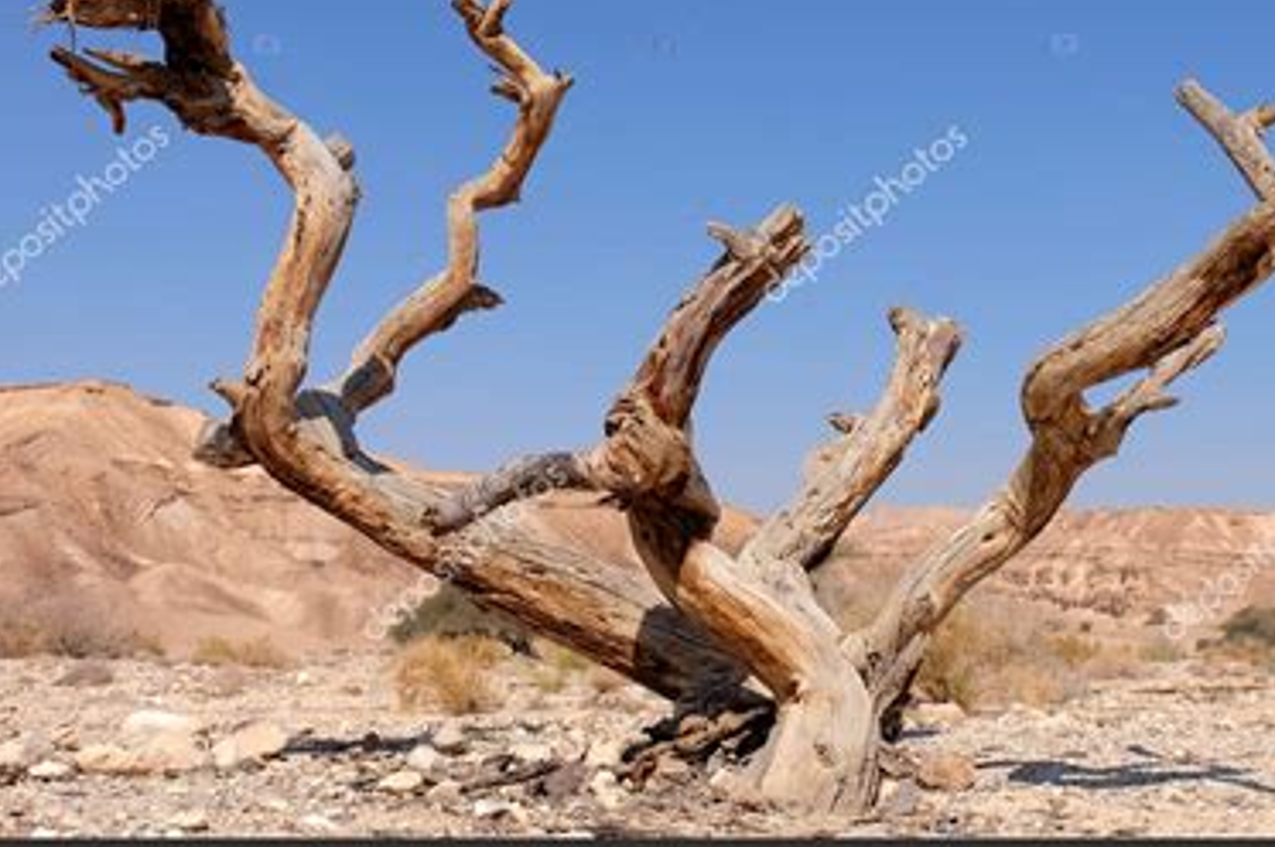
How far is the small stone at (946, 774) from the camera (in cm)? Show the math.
Edge pixels: (916, 772), (976, 772)
Actual size ≈ 32.0 cm
Size in pixels = 976 − 916 = 60 px
Focal length ≈ 1620 px
Distance from the camera = focal length × actual size ÷ size in pixels = 1620 × 32.0 ÷ 60 = 864.0 cm
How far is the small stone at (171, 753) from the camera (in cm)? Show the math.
Edge pixels: (133, 752), (201, 743)
Actual size ≈ 36.6 cm
Size in pixels = √((201 − 133)² + (752 − 743)²) = 69 px
Distance from the camera = focal length × actual size ÷ size in pixels = 1620 × 36.6 ÷ 69 = 859.3 cm
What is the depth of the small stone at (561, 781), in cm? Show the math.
Edge pixels: (533, 784), (587, 772)
Actual size ≈ 27.5 cm
Size in pixels = √((587 − 533)² + (784 − 772)²) = 55 px
Distance from the camera = focal length × actual size ÷ size in pixels = 1620 × 27.5 ÷ 55 = 810.0 cm
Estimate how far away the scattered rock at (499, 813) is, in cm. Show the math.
Edge pixels: (470, 810), (527, 812)
Actual size ≈ 26.4 cm
Size in pixels = √((527 − 470)² + (812 − 810)²) = 57 px
Distance from the camera = focal length × actual size ÷ size in pixels = 1620 × 26.4 ÷ 57 = 750.3 cm
